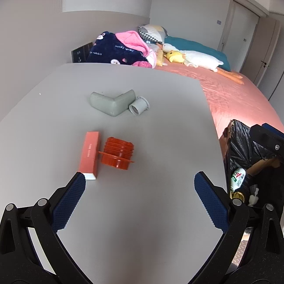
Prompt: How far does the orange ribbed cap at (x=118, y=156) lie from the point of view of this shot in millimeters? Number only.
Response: 150

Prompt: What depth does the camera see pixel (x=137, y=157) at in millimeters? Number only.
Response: 191

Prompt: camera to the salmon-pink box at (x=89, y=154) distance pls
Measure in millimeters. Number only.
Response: 161

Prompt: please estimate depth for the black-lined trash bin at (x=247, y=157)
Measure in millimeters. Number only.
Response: 474

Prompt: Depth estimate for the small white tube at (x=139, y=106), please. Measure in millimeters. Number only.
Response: 226

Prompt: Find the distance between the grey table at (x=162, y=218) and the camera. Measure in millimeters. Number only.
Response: 143

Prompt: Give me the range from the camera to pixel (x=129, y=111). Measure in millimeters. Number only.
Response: 247

